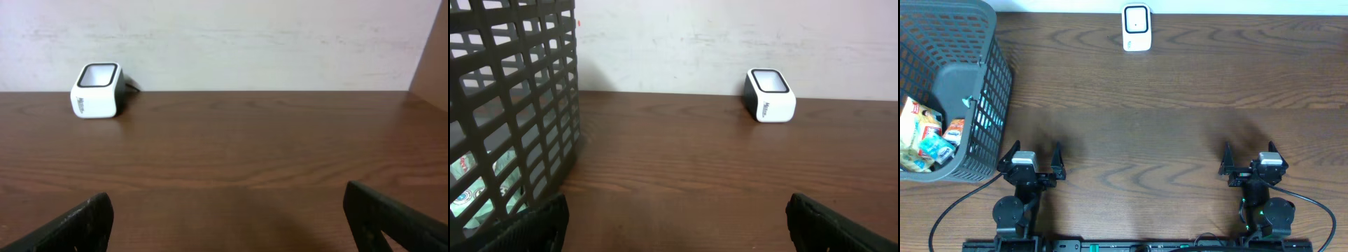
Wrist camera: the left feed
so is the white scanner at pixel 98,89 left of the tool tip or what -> Yes.
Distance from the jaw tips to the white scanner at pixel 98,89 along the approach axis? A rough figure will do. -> About 37 cm.
